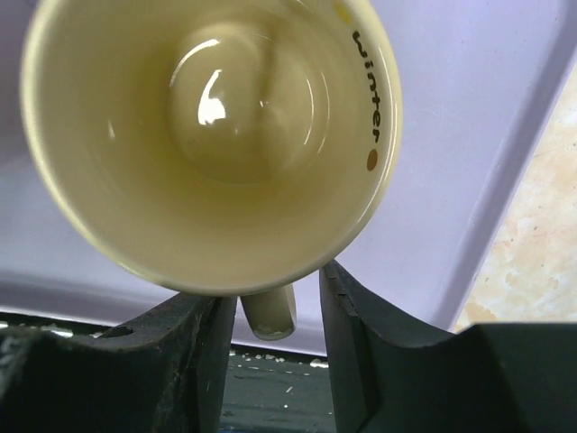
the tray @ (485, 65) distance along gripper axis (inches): 3
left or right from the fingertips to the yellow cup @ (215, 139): left
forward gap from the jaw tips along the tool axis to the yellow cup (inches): 2
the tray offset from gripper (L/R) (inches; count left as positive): -4
